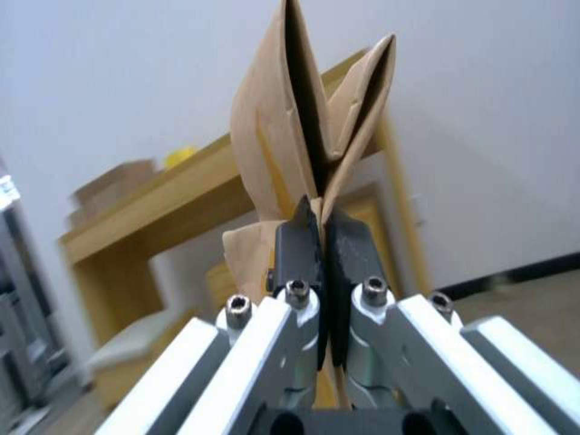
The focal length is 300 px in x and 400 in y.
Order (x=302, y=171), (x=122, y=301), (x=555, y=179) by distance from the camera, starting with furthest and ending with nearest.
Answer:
(x=122, y=301) > (x=555, y=179) > (x=302, y=171)

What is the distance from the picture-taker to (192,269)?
161.4 centimetres

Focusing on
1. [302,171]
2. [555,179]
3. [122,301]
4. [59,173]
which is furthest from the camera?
[59,173]

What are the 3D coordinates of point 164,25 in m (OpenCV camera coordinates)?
(-0.591, -0.678, 1.370)

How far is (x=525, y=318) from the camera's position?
0.95 m

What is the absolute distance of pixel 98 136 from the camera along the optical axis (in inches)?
64.50

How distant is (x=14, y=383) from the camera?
6.954ft

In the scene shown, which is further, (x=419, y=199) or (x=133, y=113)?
(x=133, y=113)

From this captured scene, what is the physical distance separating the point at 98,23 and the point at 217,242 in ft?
3.34

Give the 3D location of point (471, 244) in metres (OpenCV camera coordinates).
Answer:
(0.701, 0.077, 1.139)

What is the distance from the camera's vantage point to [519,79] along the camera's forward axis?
0.99 meters

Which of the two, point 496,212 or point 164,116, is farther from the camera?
point 164,116

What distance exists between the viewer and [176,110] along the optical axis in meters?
1.45

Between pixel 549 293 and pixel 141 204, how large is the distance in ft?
4.73

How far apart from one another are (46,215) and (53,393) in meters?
1.12

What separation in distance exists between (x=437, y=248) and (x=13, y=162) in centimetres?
247.1

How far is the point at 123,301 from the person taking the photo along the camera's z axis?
1.36 meters

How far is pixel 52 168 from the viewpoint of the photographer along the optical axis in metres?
1.81

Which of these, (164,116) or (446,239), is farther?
(164,116)

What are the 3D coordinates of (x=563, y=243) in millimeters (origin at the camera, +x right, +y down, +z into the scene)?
(973, 67, 1048)

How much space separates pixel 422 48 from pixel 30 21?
1989 millimetres

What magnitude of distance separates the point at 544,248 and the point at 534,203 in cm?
13.3

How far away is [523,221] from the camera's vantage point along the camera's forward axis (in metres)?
1.07
